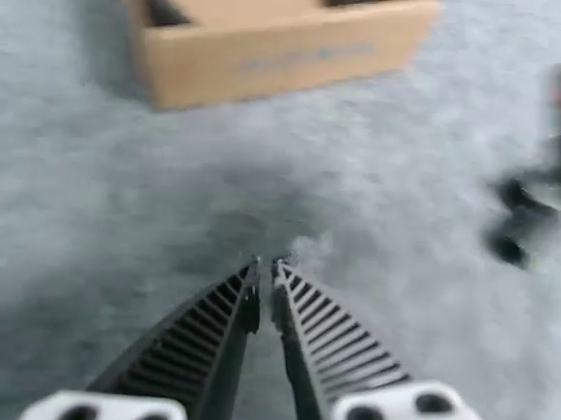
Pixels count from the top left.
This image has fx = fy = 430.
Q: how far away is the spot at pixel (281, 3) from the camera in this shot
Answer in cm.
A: 27.2 cm from the camera.
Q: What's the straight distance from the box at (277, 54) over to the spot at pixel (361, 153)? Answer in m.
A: Close to 0.069 m.
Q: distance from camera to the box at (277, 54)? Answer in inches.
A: Maybe 8.9 in.
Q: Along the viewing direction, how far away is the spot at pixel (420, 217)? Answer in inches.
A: That's 8.9 in.
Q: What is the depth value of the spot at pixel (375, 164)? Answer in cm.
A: Roughly 23.5 cm from the viewpoint.
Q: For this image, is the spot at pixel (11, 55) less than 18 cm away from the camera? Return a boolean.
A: False
